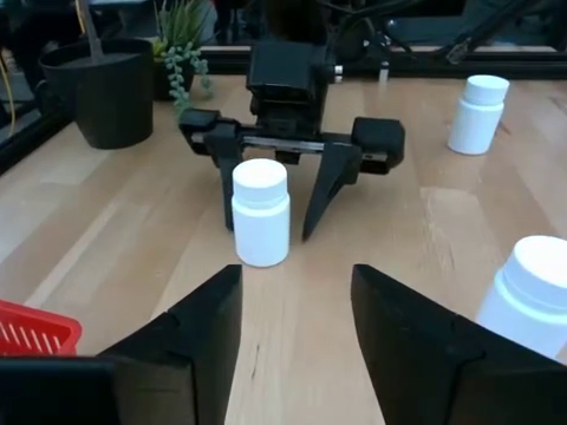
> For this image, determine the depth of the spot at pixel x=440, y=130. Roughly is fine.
45 centimetres
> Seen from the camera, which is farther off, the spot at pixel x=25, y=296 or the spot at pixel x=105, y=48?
the spot at pixel x=105, y=48
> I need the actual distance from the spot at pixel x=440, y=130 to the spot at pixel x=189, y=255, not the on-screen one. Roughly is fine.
32 centimetres
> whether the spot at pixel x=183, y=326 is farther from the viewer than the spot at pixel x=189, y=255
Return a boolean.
false
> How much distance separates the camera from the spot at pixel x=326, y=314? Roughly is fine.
24 centimetres
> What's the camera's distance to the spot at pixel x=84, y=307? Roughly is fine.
24 centimetres
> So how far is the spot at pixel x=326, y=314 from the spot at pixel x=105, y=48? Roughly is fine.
40 centimetres
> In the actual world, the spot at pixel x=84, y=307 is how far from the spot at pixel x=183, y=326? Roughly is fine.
21 centimetres
